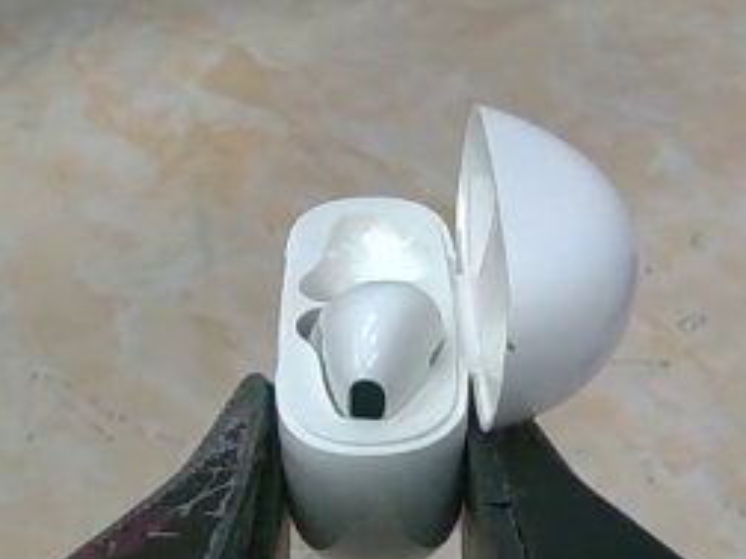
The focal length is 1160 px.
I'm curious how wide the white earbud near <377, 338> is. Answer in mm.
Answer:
13mm
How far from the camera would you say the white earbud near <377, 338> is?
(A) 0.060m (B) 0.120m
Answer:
(B) 0.120m
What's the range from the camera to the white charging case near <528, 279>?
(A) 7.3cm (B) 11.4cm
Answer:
(B) 11.4cm
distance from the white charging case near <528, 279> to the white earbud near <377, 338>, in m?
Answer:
0.017m
